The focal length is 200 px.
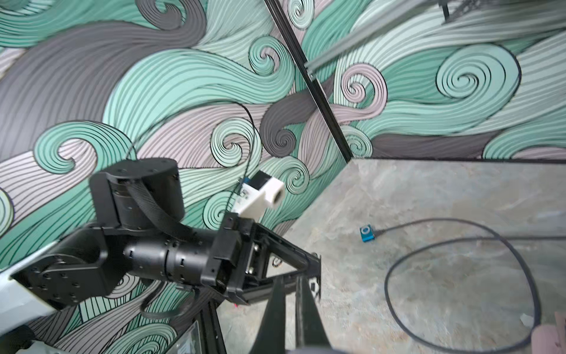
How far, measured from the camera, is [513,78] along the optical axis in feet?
1.28

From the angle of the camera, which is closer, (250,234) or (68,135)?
(250,234)

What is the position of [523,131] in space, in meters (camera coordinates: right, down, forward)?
(0.505, -0.086, 0.425)

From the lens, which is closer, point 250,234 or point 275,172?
point 250,234

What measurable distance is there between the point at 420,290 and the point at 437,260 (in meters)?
0.07

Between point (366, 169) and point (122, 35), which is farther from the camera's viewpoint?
point (366, 169)

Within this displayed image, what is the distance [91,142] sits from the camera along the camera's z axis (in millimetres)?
474

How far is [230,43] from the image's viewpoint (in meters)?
0.61

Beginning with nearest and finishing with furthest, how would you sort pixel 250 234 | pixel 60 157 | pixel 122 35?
pixel 250 234 → pixel 60 157 → pixel 122 35

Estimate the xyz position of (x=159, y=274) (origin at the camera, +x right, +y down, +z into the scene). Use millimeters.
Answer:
(-127, 91, 195)

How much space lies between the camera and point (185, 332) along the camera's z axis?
0.58 meters

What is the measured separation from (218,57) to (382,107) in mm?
520

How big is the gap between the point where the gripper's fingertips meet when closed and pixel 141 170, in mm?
171

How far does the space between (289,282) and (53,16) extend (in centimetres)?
70.2

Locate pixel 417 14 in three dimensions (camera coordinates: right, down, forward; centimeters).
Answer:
(27.9, -32.5, 43.0)

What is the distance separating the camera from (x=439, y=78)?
473 millimetres

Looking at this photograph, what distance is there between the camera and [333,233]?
570 millimetres

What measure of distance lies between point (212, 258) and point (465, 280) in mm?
405

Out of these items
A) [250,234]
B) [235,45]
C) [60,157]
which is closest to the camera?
[250,234]

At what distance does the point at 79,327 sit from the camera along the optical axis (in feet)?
1.61

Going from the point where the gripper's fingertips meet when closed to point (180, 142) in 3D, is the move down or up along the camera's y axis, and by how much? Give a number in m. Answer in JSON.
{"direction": "up", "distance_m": 0.138}

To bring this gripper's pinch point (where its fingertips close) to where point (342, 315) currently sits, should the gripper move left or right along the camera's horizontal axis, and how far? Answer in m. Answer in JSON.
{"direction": "right", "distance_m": 0.105}

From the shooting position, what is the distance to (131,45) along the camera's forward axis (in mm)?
498

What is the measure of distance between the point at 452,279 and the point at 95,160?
78.7 centimetres

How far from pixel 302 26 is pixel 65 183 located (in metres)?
0.74

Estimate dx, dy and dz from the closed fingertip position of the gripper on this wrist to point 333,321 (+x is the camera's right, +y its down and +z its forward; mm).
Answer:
(88, 216, 294)

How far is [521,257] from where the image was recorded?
0.32 m
